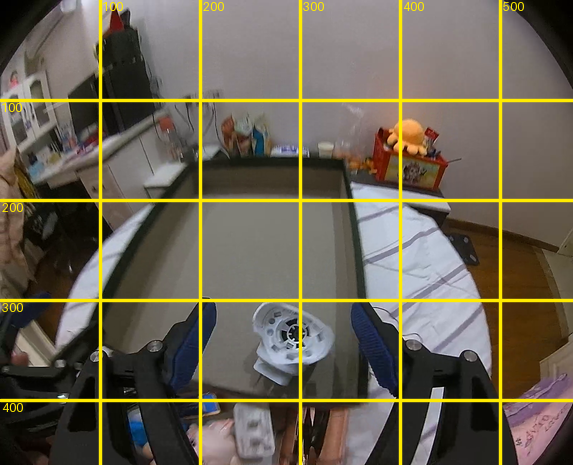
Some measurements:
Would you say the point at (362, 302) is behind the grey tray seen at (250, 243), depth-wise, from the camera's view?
No.
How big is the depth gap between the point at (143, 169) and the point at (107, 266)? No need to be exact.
Approximately 27 in.
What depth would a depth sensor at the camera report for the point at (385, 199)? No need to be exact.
Approximately 12 in.
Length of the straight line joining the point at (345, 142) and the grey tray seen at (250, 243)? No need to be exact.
Approximately 36 in.
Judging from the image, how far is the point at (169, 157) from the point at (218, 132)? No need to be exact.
Approximately 13 in.
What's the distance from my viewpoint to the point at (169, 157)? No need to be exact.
Approximately 42 in.
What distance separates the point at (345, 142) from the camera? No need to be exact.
Approximately 37 in.
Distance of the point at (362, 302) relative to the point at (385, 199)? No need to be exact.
Approximately 10 in.
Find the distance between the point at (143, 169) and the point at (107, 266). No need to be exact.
Approximately 37 in.
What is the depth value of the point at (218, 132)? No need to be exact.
Approximately 43 in.
